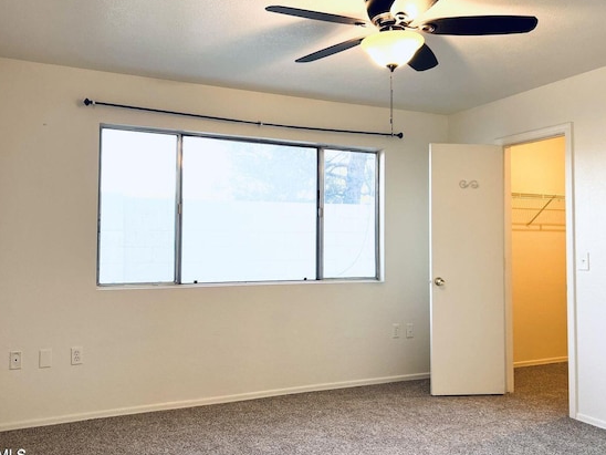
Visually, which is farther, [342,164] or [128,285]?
[342,164]

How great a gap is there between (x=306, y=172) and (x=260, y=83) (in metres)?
0.88

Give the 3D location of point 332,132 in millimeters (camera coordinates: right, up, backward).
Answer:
(244, 794, -4378)

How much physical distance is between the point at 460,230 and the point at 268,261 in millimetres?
1559

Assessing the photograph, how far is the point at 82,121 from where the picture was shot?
3532 millimetres

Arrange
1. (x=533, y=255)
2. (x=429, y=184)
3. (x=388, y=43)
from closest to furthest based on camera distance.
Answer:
(x=388, y=43), (x=429, y=184), (x=533, y=255)

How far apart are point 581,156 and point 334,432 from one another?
248 centimetres

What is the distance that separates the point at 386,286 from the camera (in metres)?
4.58

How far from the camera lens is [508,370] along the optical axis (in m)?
4.31

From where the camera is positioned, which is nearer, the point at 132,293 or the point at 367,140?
the point at 132,293

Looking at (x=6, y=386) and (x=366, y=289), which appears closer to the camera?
(x=6, y=386)

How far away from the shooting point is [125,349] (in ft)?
11.9

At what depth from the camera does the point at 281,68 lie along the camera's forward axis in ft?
11.5

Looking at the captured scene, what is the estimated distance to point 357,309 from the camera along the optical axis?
446 centimetres

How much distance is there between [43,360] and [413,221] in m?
3.11

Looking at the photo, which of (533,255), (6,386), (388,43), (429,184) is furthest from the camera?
(533,255)

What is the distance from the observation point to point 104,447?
119 inches

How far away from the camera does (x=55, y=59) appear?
3.33 m

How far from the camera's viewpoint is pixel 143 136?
381 centimetres

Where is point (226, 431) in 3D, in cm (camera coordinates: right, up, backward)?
(-48, -128, -333)

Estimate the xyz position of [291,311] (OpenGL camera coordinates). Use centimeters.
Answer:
(-9, -67, -419)

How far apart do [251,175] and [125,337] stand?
153cm

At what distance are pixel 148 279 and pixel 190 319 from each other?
42cm
